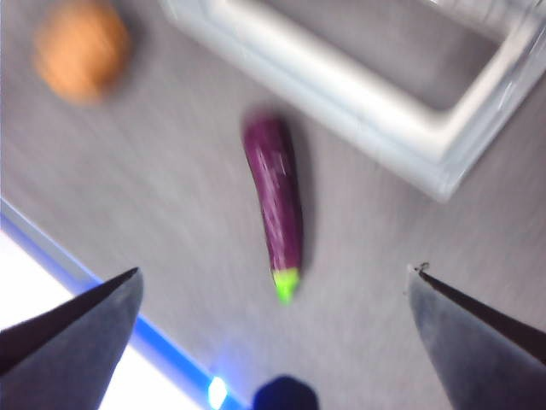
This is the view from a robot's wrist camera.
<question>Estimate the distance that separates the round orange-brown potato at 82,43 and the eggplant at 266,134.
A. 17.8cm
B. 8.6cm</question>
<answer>A.</answer>
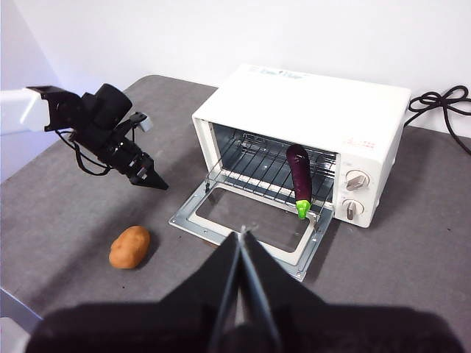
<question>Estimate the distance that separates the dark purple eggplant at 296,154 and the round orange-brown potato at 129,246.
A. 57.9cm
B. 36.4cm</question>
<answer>B.</answer>
